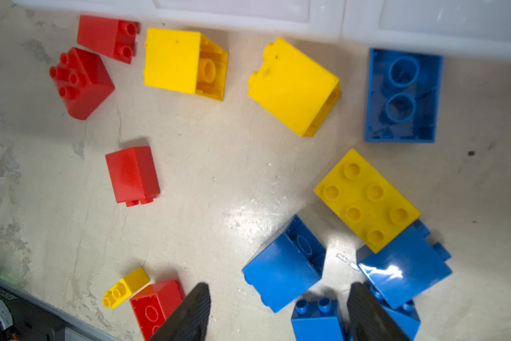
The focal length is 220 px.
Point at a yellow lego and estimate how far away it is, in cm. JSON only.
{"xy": [293, 87], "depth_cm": 11.5}
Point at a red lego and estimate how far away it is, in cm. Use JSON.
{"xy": [80, 76], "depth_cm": 17.1}
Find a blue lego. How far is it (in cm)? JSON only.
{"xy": [404, 76], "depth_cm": 11.5}
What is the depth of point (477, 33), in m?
0.086
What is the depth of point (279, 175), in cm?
15.6
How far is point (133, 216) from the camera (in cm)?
20.2
